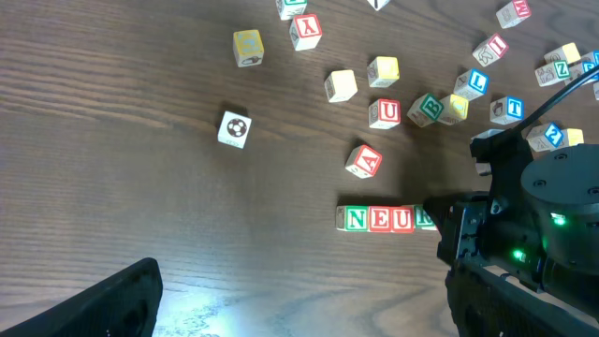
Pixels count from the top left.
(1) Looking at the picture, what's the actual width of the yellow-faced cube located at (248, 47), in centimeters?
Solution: 3.3
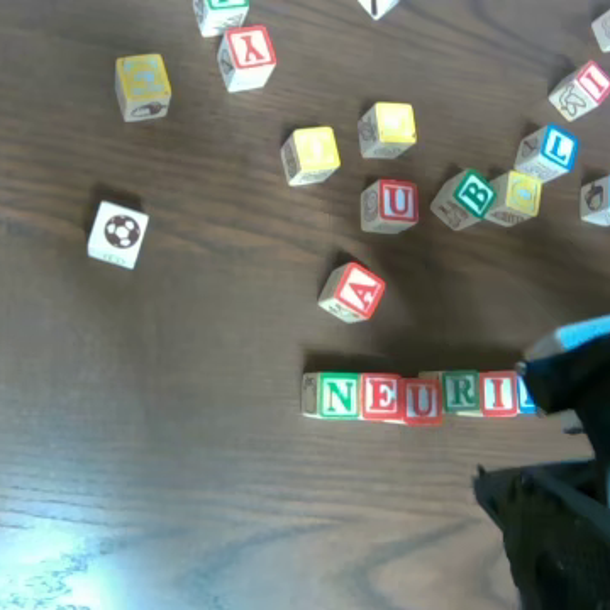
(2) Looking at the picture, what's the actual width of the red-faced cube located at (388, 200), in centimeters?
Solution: 3.9
